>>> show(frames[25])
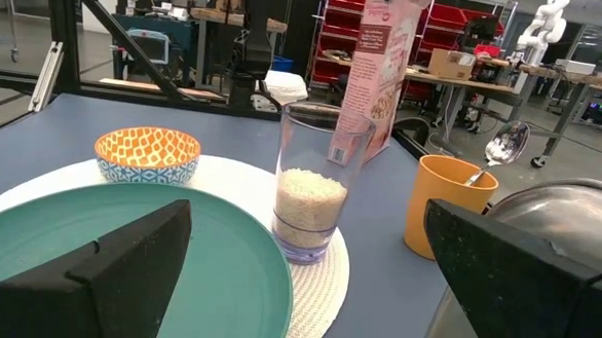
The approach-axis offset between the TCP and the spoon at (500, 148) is 24.1 cm.
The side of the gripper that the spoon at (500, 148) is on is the right.
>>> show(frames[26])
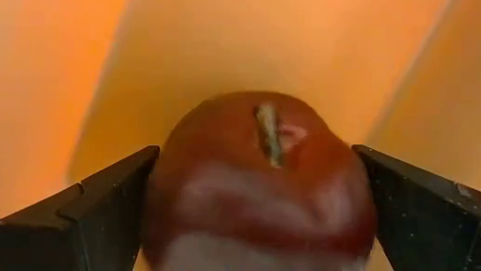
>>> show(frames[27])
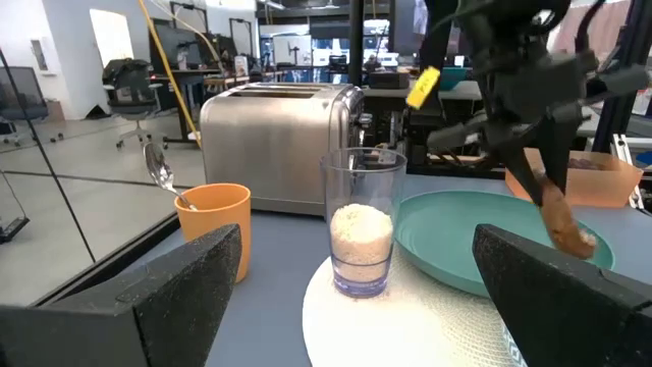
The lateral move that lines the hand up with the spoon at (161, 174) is 19.0 cm to the left.
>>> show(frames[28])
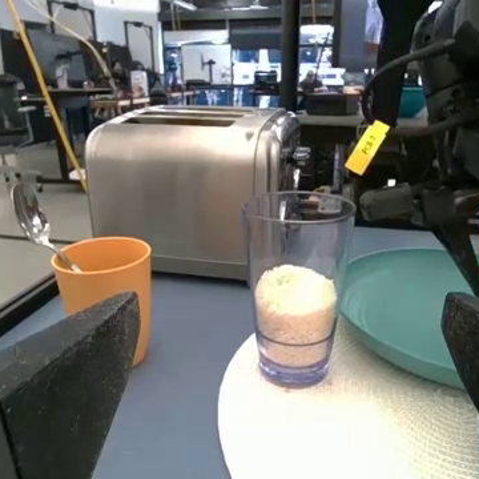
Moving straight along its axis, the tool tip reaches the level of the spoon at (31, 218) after 23.7 cm.
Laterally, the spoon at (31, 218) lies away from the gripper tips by 19.2 cm to the left.
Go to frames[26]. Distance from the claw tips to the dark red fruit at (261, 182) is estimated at 3.8 cm.
